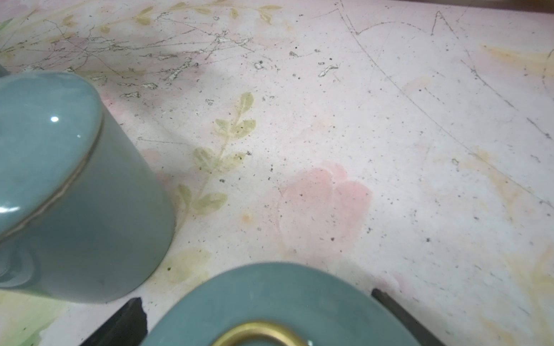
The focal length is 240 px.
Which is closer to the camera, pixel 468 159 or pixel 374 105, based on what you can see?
pixel 468 159

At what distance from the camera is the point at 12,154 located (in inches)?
2.57

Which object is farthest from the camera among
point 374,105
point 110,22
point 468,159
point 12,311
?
point 110,22

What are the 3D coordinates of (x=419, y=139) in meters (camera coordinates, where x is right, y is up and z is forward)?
(0.103, 0.023, 0.187)

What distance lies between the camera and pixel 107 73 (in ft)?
0.78

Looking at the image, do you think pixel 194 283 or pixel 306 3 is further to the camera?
pixel 306 3

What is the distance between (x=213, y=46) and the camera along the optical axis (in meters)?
0.26

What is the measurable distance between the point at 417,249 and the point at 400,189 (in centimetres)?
3.6

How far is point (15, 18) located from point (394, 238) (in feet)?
1.78

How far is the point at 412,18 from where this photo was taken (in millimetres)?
276

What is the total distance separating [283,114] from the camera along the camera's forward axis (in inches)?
7.97

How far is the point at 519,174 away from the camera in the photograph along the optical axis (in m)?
0.17

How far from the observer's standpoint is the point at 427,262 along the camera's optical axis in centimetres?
14.1

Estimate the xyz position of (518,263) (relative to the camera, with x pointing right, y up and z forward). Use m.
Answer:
(0.128, -0.045, 0.141)

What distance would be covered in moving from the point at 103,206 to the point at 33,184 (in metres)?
0.03

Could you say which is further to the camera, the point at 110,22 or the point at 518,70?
the point at 110,22

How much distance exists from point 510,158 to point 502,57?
0.12 m

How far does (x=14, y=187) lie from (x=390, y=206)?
17.6 cm

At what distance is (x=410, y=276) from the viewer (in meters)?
0.14

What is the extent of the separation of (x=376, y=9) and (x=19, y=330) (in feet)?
1.31

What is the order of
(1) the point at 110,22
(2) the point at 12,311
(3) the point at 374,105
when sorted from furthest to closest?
(1) the point at 110,22
(3) the point at 374,105
(2) the point at 12,311

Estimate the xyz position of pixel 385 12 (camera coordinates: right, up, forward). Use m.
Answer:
(0.121, 0.170, 0.284)

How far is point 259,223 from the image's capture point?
152 millimetres
